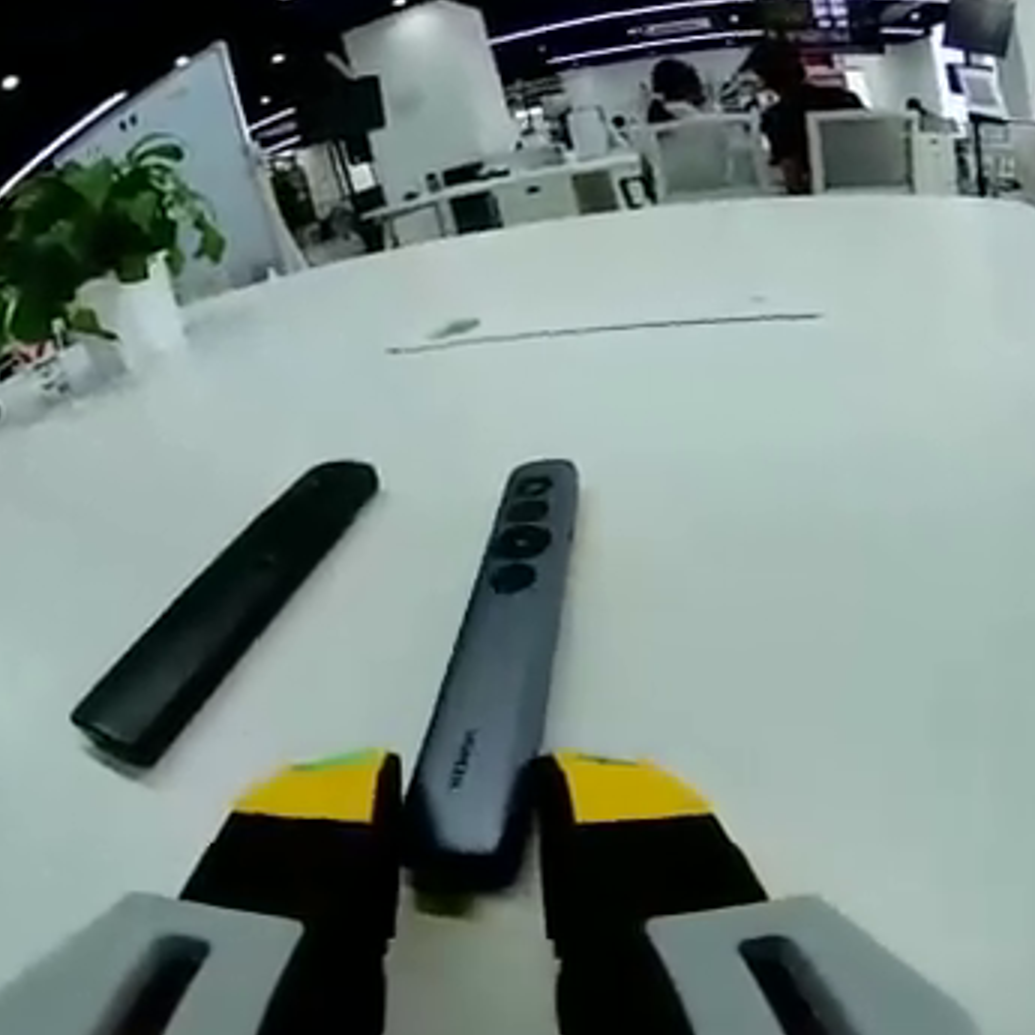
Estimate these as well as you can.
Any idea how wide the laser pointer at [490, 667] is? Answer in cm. 2.3 cm
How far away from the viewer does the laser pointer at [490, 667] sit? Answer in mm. 139 mm
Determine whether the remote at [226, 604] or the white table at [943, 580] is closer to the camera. the white table
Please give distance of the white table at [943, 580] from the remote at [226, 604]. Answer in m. 0.212 m
